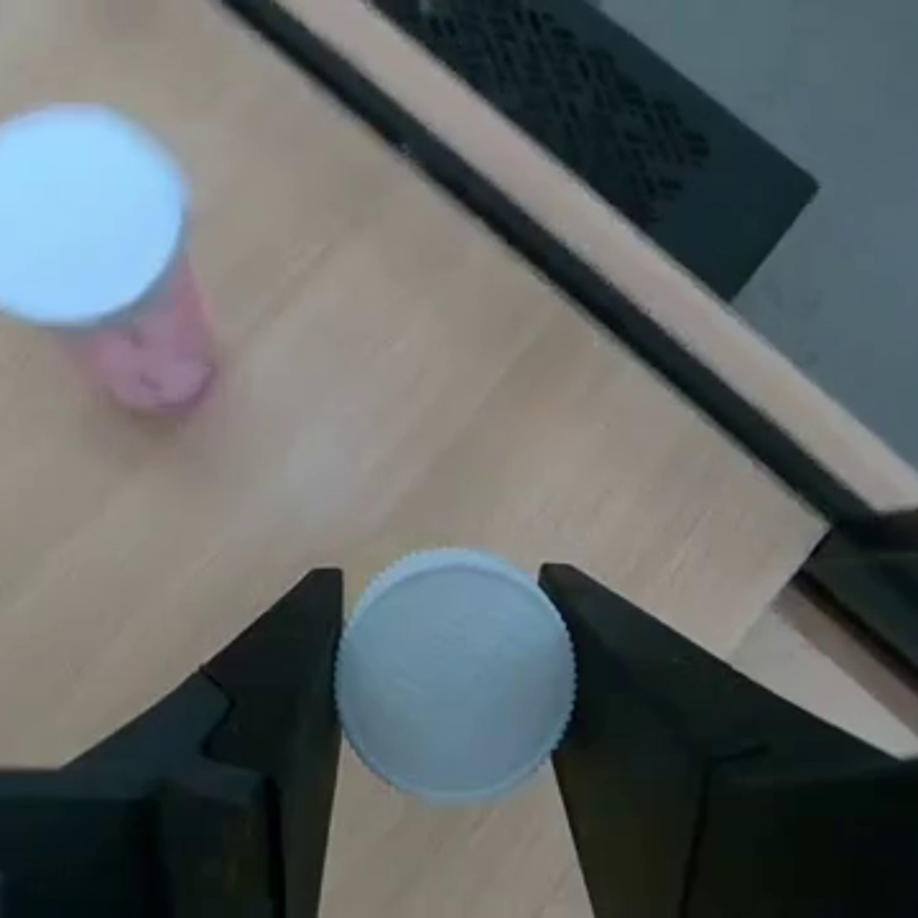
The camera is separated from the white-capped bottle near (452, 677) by 9 centimetres.
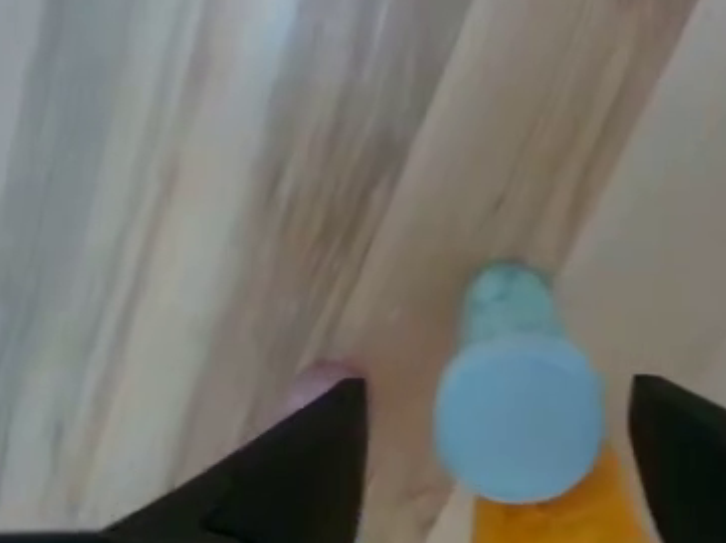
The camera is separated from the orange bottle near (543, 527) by 12 centimetres.
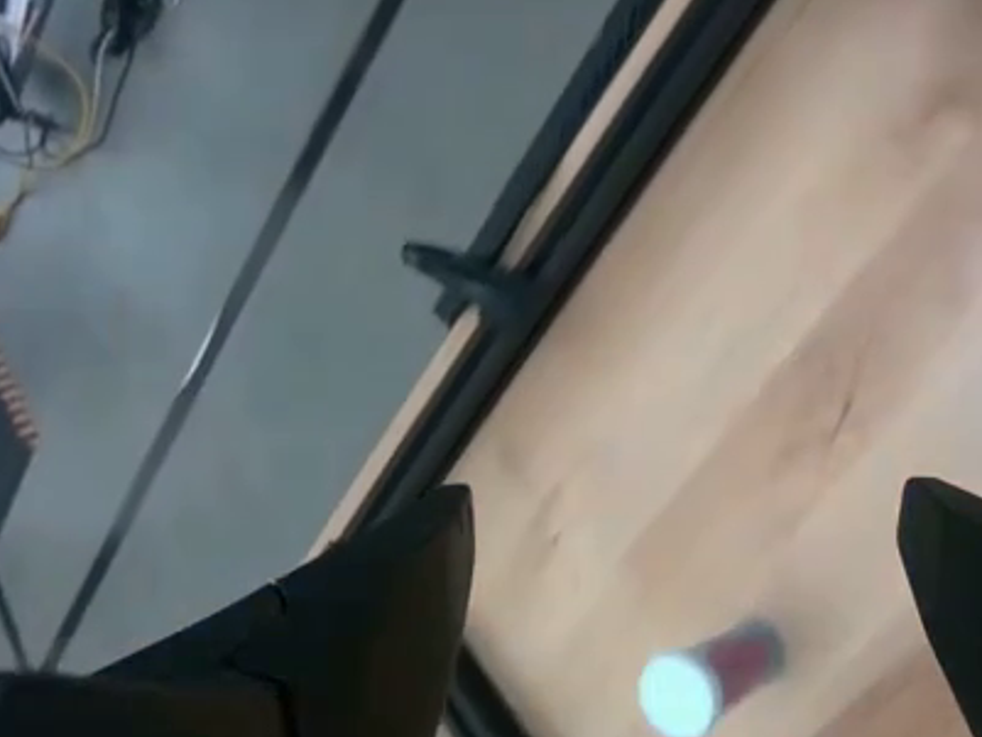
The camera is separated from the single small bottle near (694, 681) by 24 centimetres.
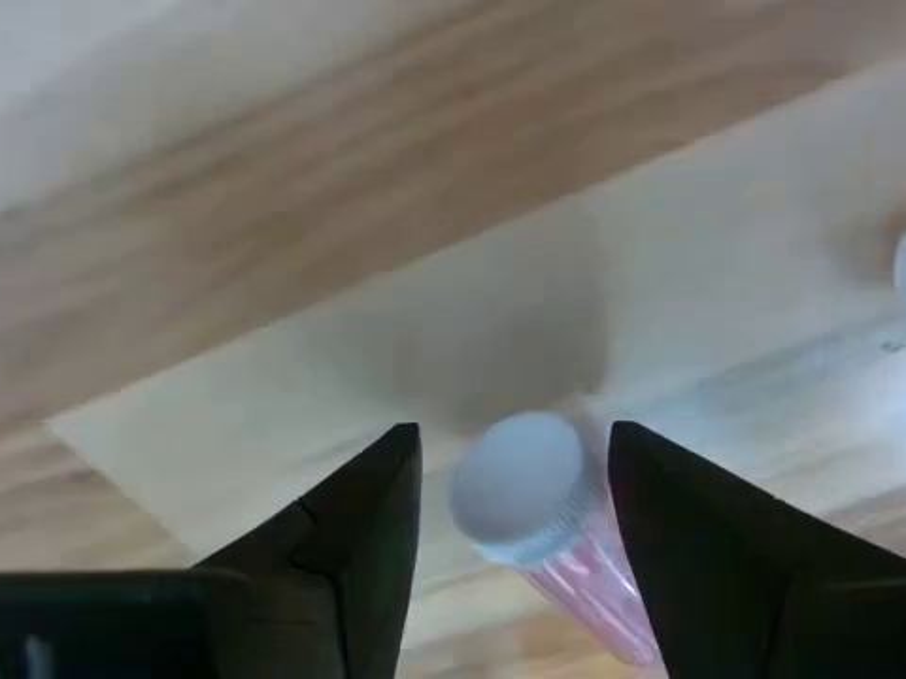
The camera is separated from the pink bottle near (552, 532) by 10 centimetres.
